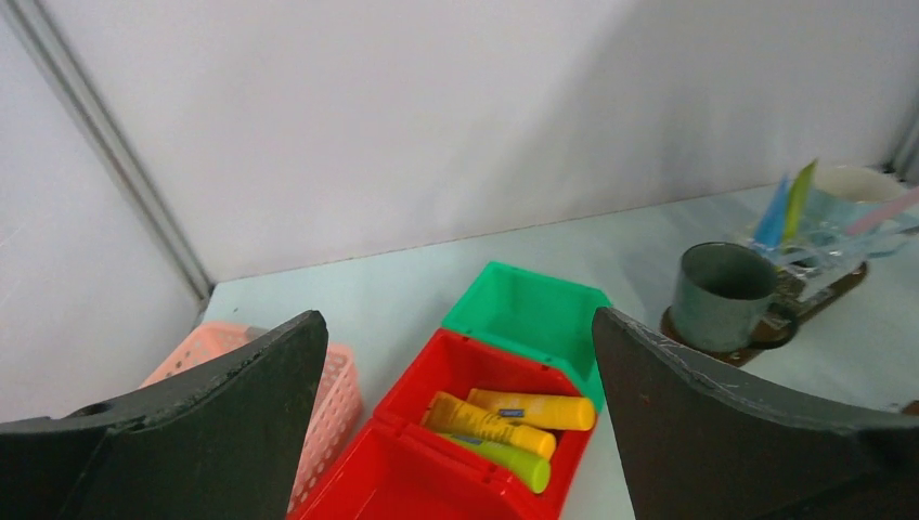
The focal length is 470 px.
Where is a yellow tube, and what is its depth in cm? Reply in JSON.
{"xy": [457, 417], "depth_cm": 47.3}
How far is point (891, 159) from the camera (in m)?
0.799
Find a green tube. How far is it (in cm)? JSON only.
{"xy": [525, 463], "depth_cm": 39.2}
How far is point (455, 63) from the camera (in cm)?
61.0
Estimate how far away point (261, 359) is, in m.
0.102
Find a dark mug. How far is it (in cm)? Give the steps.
Location: (728, 278)
Edges: (734, 244), (734, 350)
Apparent size = 350 - 244 = 106 px
Real size: about 11.3 cm
Distance from the camera = focal length * real size / apparent size = 470 * 11.3 / 106 = 50.1 cm
